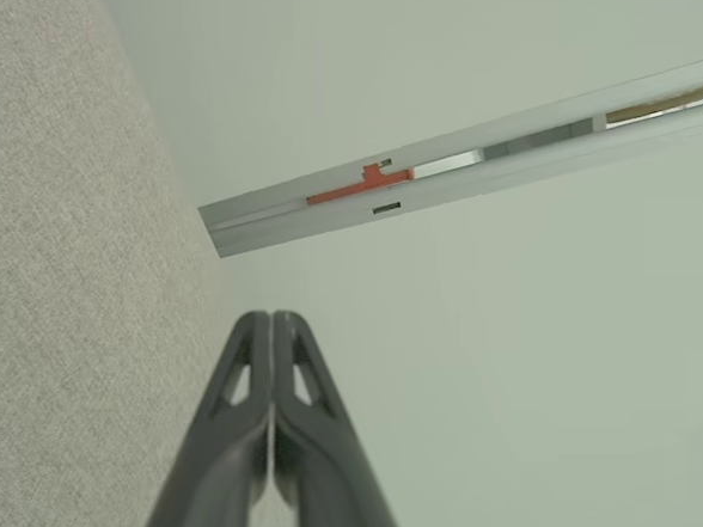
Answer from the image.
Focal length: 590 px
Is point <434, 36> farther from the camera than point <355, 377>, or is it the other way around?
point <355, 377>
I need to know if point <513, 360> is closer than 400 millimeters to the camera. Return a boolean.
False
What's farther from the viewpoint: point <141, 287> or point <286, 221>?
point <286, 221>
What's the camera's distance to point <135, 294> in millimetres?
288
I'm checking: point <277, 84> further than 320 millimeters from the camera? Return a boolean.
True
